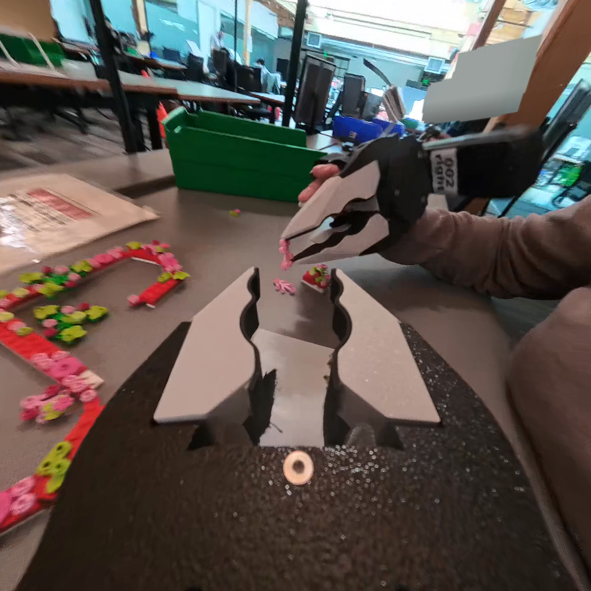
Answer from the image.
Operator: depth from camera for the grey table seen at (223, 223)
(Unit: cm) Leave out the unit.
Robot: 39.3
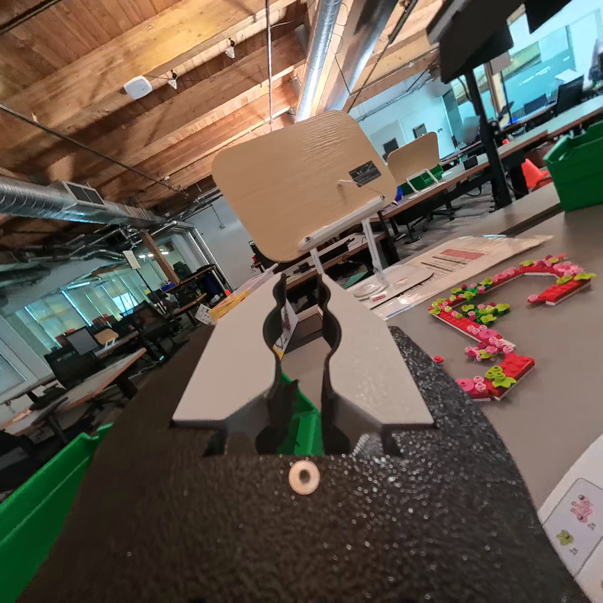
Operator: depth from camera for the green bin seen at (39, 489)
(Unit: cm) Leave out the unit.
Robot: 25.7
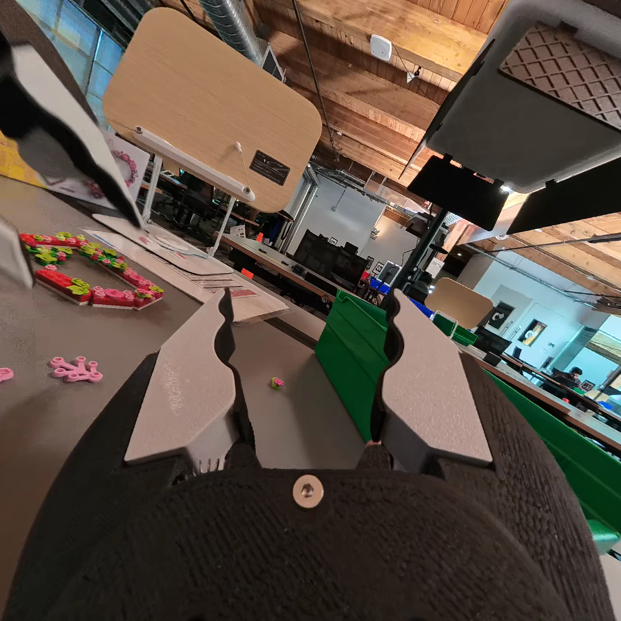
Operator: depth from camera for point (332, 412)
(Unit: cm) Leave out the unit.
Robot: 27.6
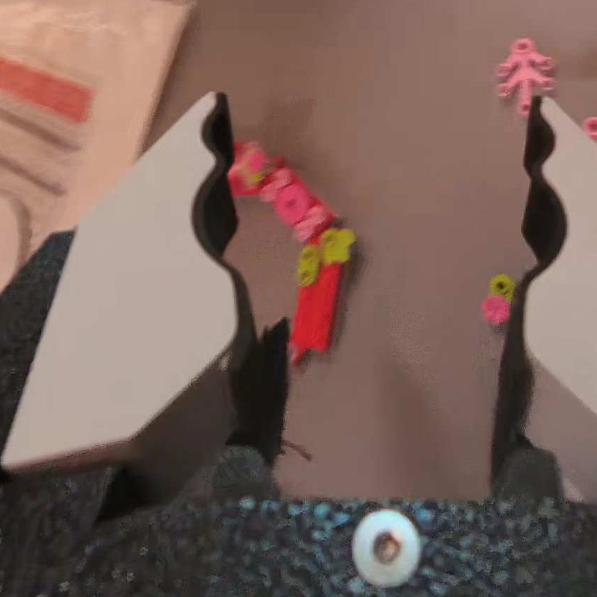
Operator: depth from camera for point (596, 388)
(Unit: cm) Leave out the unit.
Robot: 6.8
